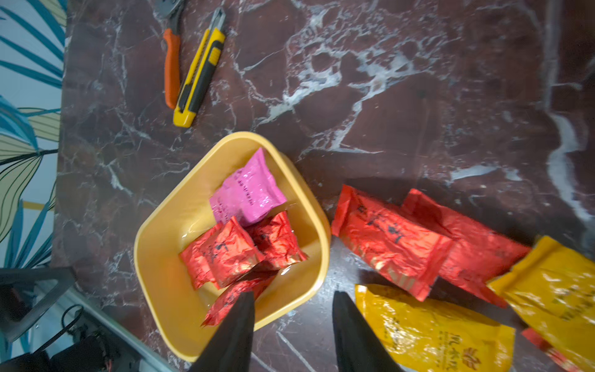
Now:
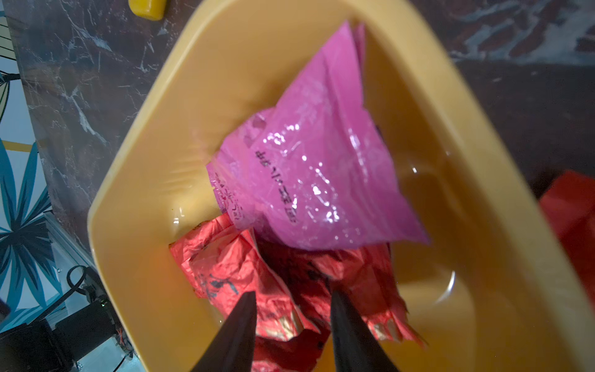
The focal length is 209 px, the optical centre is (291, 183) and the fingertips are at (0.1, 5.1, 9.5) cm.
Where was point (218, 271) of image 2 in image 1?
[219, 238]
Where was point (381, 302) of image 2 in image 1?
[291, 244]
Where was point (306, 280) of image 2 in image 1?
[260, 241]
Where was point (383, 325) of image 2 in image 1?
[293, 255]
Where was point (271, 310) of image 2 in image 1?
[244, 255]
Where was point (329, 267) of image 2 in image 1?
[269, 230]
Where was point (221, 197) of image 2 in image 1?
[218, 212]
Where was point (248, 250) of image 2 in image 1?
[234, 225]
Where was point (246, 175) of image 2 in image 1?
[233, 192]
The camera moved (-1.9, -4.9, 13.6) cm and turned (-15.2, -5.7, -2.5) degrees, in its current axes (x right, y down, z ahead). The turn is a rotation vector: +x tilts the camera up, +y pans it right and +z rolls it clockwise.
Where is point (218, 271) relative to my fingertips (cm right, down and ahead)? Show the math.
Match in image 1: (219, 238)
Lens distortion: small
Without the rotation = (219, 238) rotated by (15.2, 5.7, 2.5) degrees = (242, 178)
Shift in y = 178 - 271 = -93 px
Pixels from centre = 178 - 183 = -5 px
Depth = (focal length * move down - pixels from centre * move ahead) / shift = (209 * (-4.9) - (-5) * 13.6) / (-93) = (-1024.1 - (-68)) / (-93) = -956.1 / (-93) = 10.3 cm
Right of the camera: about -3.6 cm
Down from the camera: about 4.0 cm
From the fingertips = (right, down, depth) - fingertips = (-3.6, 4.0, 10.3) - (0.1, 5.1, 9.5) = (-3.7, -1.1, 0.8) cm
Between the fingers? maybe
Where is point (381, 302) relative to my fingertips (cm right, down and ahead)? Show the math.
Match in image 1: (291, 244)
Lens distortion: small
Without the rotation = (291, 244) rotated by (15.2, 5.7, 2.5) degrees = (310, 187)
Shift in y = 187 - 302 = -115 px
Pixels from centre = 187 - 183 = 4 px
Depth = (focal length * move down - pixels from centre * move ahead) / shift = (209 * (-4.9) - 4 * 13.6) / (-115) = (-1024.1 - 54.4) / (-115) = -1078.5 / (-115) = 9.4 cm
Right of the camera: about 4.0 cm
Down from the camera: about 5.1 cm
From the fingertips = (right, down, depth) - fingertips = (4.0, 5.1, 9.4) - (0.1, 5.1, 9.5) = (3.9, 0.0, -0.1) cm
Between the fingers? maybe
